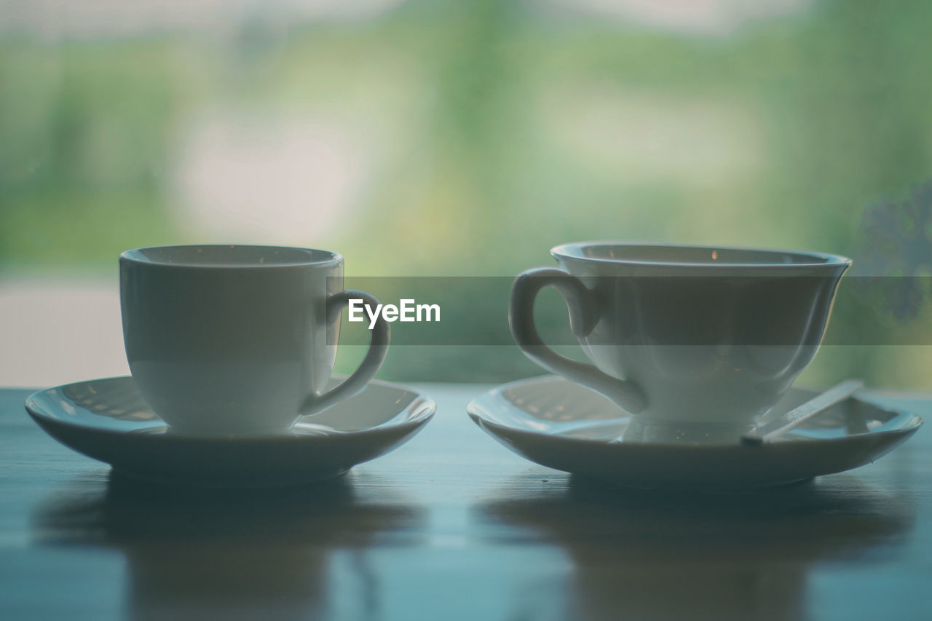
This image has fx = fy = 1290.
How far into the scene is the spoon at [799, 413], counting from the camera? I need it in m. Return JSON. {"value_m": 0.461}
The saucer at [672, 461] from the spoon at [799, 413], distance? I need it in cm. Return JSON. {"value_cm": 8.0}
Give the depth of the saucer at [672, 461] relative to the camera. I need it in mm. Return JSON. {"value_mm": 404}
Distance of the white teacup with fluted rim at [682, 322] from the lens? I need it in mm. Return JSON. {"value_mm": 432}
